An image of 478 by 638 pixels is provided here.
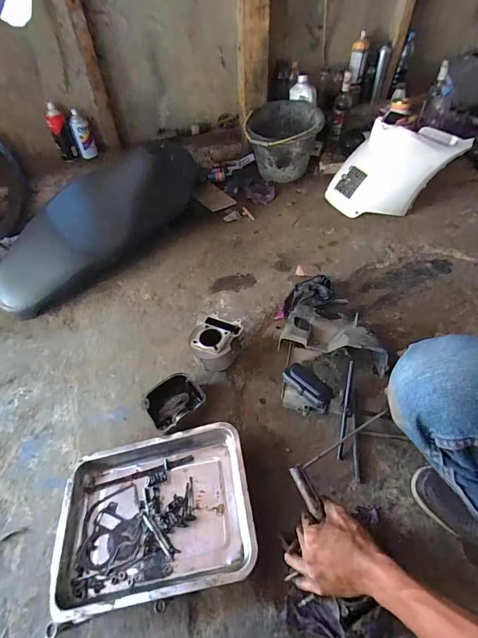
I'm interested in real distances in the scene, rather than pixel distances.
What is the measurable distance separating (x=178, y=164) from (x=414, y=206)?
2.811 ft

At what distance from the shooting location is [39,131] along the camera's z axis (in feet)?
4.074

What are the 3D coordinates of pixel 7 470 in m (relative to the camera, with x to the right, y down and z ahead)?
(-0.515, 0.337, 0.760)

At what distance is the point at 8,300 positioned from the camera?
102.0 cm

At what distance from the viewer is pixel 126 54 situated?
113.2 centimetres

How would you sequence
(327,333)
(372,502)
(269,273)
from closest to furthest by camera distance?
(372,502)
(327,333)
(269,273)

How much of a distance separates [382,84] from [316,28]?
0.530m

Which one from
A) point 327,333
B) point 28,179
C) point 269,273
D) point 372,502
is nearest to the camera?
point 372,502

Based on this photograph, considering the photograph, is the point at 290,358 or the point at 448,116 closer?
the point at 290,358

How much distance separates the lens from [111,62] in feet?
3.788

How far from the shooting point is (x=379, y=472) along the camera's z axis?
0.656m

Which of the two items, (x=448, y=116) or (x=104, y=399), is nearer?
(x=104, y=399)

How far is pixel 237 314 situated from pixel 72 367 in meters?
0.463

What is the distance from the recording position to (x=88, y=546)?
635 mm

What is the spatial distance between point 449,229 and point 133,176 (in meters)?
1.107

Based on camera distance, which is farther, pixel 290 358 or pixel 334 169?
pixel 334 169

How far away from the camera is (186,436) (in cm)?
69.5

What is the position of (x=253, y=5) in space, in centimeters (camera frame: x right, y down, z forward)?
(4.5, -97.1, 106.0)

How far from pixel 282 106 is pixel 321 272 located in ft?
2.365

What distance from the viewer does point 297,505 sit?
619mm

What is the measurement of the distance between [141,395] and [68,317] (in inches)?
16.52

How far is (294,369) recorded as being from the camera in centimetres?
72.3

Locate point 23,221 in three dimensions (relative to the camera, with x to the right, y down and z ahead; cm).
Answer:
(-86.2, -39.1, 136.8)
